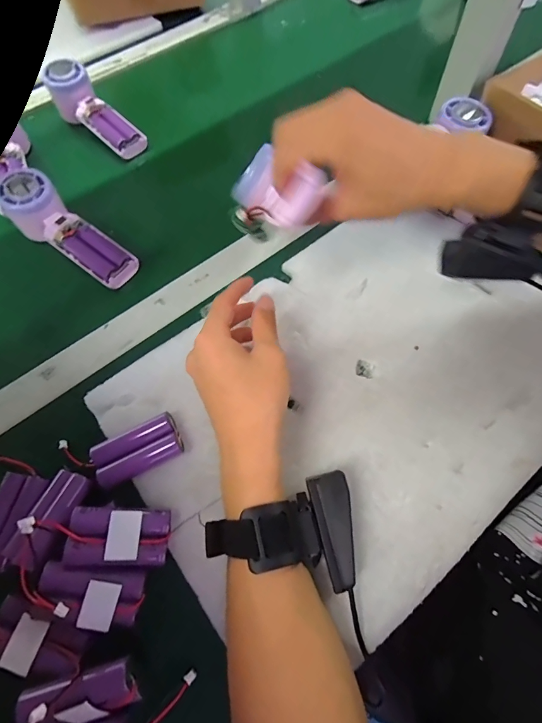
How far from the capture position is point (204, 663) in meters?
0.247

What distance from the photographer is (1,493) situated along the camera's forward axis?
28.2 cm

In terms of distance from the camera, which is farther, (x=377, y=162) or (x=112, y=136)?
(x=112, y=136)

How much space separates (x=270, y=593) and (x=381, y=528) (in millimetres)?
98

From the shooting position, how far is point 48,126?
51.8cm

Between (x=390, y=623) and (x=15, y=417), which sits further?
(x=15, y=417)

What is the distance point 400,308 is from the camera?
346mm

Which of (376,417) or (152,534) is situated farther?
(376,417)

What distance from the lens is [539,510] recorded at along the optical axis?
0.311 m

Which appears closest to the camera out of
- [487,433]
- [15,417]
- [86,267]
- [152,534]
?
[152,534]

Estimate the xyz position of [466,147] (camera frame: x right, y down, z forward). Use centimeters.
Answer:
(12.6, -13.8, 23.6)

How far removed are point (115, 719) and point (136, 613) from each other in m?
0.055

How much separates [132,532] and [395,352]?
257mm

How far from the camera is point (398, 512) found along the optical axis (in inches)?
10.69

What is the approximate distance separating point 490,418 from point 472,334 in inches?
3.06

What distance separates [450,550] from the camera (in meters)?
0.261

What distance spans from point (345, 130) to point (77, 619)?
0.353 metres

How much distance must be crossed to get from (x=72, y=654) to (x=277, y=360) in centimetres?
23.6

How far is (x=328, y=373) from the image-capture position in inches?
12.64

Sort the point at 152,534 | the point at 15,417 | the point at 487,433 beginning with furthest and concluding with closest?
the point at 15,417 > the point at 487,433 > the point at 152,534

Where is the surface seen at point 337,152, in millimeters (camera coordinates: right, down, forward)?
(40, -128, 223)

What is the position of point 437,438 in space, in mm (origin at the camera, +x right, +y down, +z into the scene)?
(134, 62, 295)

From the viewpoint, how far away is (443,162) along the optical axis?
0.237 metres
